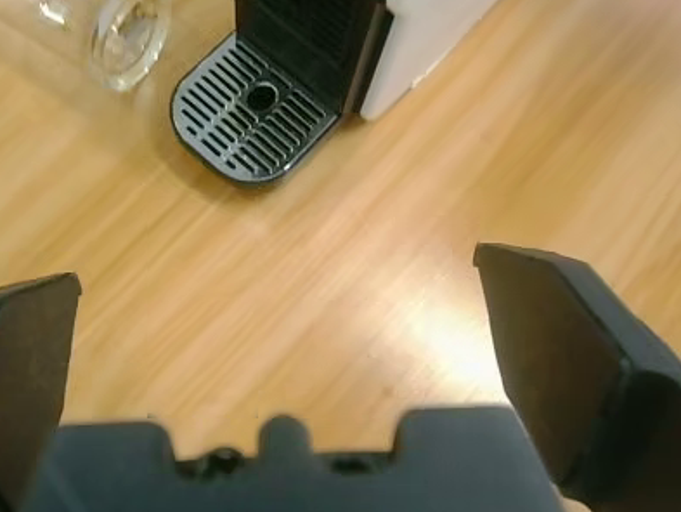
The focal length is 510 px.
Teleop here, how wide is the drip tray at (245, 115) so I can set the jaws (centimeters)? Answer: About 8.2 centimeters.
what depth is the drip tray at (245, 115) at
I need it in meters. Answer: About 0.300 meters.
